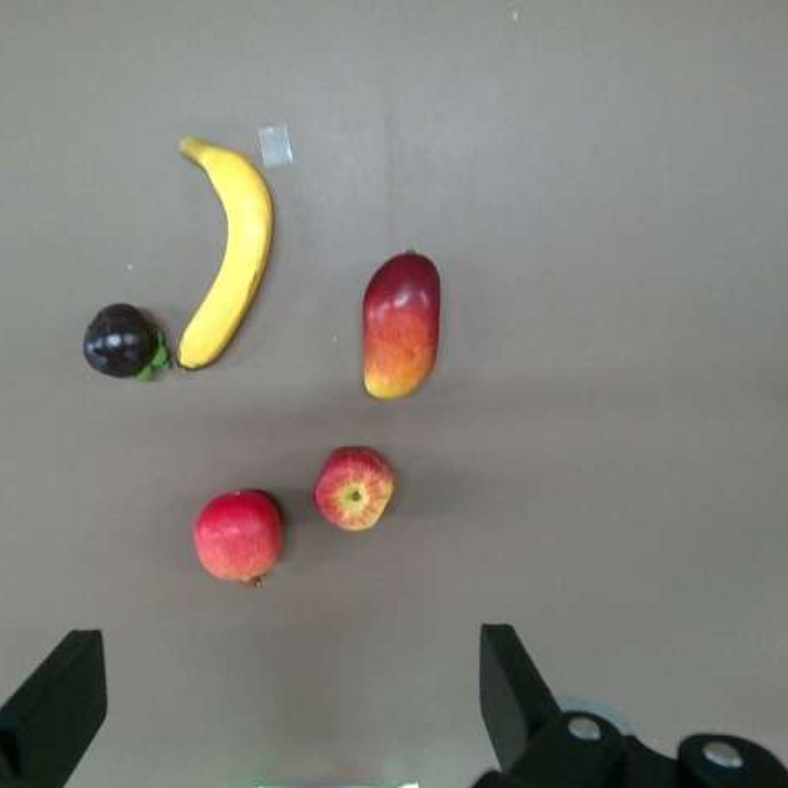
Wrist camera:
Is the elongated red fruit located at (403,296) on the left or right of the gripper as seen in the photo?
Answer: Right
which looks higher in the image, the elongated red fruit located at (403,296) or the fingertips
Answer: The elongated red fruit located at (403,296)
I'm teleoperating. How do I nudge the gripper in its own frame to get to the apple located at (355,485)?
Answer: 0.025 m to the right, 0.040 m down, 0.367 m forward
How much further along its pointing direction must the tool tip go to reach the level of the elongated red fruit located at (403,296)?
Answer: 0.348 m
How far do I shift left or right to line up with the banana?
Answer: 0.069 m to the left
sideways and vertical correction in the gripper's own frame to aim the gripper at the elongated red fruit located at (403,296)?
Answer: 0.062 m to the right, 0.115 m up
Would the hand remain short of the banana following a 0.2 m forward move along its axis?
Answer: Yes
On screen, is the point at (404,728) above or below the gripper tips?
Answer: Below
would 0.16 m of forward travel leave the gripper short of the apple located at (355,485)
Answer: Yes
